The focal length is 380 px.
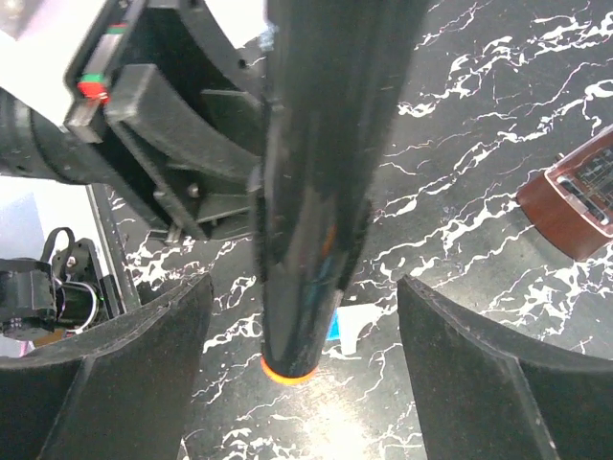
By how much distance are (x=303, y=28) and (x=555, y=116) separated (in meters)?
0.446

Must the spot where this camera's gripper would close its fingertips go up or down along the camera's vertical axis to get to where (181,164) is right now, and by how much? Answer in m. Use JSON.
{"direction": "up", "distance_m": 0.048}

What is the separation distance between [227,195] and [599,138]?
28.6 centimetres

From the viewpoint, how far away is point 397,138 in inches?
18.14

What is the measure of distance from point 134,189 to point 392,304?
1.054 feet

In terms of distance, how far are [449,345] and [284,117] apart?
0.070m

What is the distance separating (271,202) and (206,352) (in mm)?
395

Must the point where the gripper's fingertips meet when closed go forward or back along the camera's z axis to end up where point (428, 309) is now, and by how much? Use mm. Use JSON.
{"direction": "back", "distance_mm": 40}

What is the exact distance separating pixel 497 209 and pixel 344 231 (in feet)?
1.167

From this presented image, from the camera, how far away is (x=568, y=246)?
0.368m

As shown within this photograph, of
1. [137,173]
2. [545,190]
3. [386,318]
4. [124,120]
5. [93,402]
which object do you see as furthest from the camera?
[386,318]

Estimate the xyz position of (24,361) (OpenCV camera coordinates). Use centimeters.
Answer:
(-5.0, 2.3, 6.6)

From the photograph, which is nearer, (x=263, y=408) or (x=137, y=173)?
(x=137, y=173)

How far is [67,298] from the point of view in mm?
467

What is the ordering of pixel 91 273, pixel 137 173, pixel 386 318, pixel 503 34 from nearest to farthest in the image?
pixel 137 173
pixel 386 318
pixel 503 34
pixel 91 273

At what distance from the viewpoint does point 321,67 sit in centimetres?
8.2

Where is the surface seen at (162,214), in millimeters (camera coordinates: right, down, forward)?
(-69, -9, 179)

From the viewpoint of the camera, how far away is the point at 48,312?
16.46 inches

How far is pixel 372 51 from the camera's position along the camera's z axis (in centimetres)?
8.0

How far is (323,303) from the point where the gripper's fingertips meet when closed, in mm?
14

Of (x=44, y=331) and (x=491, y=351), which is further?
(x=44, y=331)

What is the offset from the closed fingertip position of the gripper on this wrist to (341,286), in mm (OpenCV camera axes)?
(14, -1, -11)

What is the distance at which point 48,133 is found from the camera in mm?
154

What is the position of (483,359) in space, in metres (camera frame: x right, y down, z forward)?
(0.036, 0.026, 0.076)

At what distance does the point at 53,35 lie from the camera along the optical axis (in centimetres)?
11.4

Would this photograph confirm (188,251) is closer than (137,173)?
No

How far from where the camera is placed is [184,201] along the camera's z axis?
0.549 ft
